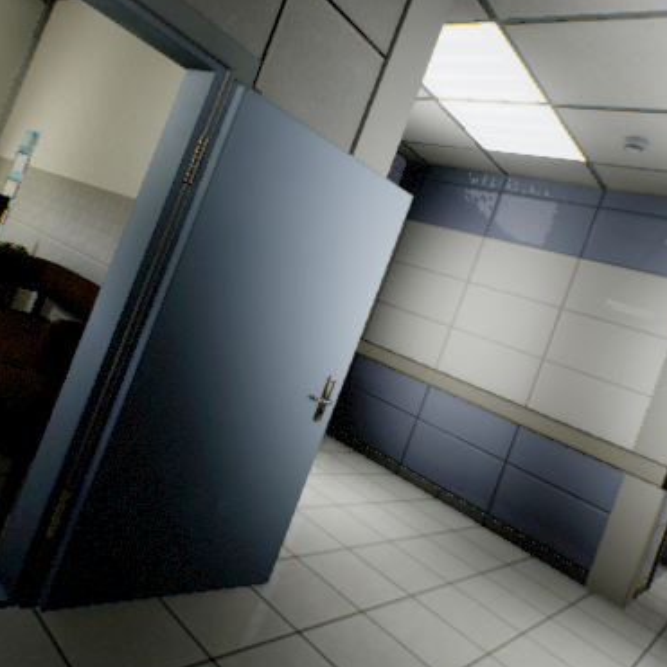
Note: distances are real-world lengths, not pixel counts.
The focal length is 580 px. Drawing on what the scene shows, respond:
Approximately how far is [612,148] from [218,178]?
11.5ft

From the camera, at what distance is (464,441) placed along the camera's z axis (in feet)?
18.5

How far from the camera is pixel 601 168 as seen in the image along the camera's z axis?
15.6ft

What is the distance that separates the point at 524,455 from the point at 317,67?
407 cm

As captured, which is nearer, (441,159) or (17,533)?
(17,533)

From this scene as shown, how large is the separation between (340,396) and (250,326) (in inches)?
171

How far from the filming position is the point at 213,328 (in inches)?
89.1

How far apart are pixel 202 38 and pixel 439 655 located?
9.66 ft

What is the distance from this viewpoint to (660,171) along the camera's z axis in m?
4.42

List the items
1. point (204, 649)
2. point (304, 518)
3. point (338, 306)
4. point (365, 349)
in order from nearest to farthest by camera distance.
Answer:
point (204, 649)
point (338, 306)
point (304, 518)
point (365, 349)

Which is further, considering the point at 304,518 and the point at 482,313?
the point at 482,313

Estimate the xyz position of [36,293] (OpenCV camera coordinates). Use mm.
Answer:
(-2305, -326, 4481)

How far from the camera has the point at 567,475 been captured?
504cm

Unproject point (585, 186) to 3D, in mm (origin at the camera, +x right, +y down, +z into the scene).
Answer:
(2387, -1413, 5326)

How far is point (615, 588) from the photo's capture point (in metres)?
4.67

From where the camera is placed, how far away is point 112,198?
4.08 m

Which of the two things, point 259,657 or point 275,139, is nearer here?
point 275,139

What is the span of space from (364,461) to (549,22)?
4.36 m

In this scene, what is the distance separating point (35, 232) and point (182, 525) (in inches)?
132

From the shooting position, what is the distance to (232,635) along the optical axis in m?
2.49

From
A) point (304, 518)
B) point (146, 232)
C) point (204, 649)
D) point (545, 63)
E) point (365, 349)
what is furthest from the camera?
point (365, 349)

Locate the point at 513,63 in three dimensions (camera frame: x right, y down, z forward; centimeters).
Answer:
(118, -177, 360)

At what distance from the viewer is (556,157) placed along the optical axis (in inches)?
192
